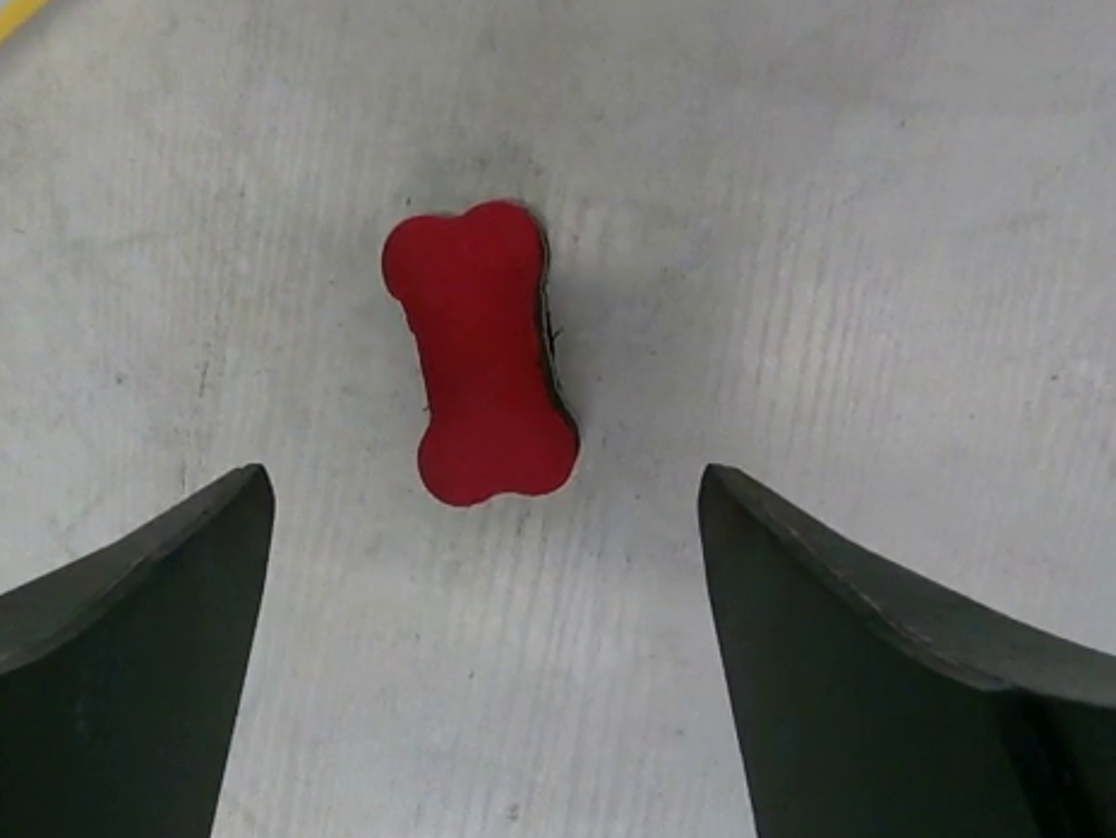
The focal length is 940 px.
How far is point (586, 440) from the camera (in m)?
0.242
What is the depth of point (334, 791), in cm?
26.7
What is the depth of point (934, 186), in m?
0.220
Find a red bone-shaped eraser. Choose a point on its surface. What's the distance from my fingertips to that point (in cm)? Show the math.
Where the fingertips would meet: at (481, 493), depth ≈ 14.9 cm
Red bone-shaped eraser: at (483, 358), depth ≈ 22.1 cm
Forward = object depth - fingertip depth = 22.1 - 14.9 = 7.2 cm
Right of the fingertips ≈ 0.0 cm
Down from the fingertips ≈ -2.3 cm
Total distance = √(forward² + right² + down²) = √(7.2² + 0.0² + (-2.3)²) = 7.6 cm
